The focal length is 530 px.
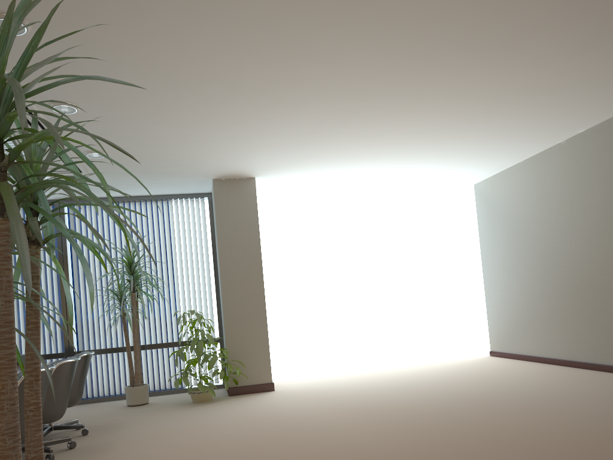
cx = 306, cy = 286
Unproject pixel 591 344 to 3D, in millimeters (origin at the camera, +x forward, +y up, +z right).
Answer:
(6831, -749, 3683)

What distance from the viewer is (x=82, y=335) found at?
7.93 metres

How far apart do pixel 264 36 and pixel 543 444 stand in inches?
138

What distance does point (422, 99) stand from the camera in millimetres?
5136

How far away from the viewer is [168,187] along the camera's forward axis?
766cm

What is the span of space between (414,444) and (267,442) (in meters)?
1.26

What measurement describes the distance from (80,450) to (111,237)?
4.02m

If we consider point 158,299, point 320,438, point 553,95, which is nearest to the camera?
point 320,438

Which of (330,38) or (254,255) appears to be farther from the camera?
(254,255)

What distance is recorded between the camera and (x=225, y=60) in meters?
3.99

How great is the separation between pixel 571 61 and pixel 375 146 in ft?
8.08

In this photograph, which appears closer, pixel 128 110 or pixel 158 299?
pixel 128 110

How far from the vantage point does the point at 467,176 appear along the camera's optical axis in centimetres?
868

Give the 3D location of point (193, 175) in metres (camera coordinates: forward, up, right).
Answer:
(7.17, 1.50, -1.53)

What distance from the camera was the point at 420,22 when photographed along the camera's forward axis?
145 inches

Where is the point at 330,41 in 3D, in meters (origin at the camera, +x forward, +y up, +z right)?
(3.84, 1.78, 0.18)

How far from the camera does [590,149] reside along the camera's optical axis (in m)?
6.58

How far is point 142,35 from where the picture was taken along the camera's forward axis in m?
3.55

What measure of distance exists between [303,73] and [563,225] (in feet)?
15.1

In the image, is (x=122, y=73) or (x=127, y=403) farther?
(x=127, y=403)

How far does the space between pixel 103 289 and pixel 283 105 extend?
4.50m

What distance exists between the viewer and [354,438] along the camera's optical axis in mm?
4439

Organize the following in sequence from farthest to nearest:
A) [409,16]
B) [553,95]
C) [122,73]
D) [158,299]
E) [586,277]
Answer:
[158,299] → [586,277] → [553,95] → [122,73] → [409,16]
